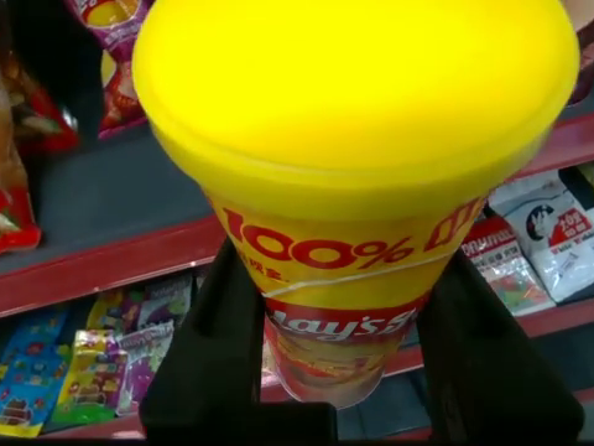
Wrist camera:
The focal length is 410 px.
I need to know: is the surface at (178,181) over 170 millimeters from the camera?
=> yep
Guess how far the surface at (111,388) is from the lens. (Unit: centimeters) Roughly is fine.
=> I'd estimate 70 centimeters.
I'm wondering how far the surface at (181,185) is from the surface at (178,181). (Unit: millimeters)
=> It's about 6 millimeters.
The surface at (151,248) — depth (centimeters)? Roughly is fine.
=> Maybe 34 centimeters.
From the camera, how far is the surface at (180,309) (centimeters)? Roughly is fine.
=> About 77 centimeters.
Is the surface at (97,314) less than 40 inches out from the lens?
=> yep
